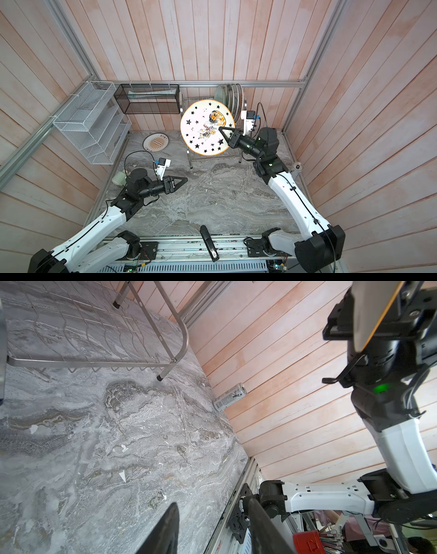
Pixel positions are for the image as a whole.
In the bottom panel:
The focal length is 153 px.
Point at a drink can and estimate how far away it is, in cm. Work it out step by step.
Position in the image: (229, 396)
Edge pixels: (214, 408), (244, 387)
Span in the image = √((244 - 214)² + (408 - 387)²) = 37 px
Physical span ≈ 15.3 cm
Distance = focal length · physical span / span in the image = 153 · 15.3 / 37 = 63.3 cm
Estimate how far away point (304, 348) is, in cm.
63.8
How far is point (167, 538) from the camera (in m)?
0.07
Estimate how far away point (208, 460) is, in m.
0.48
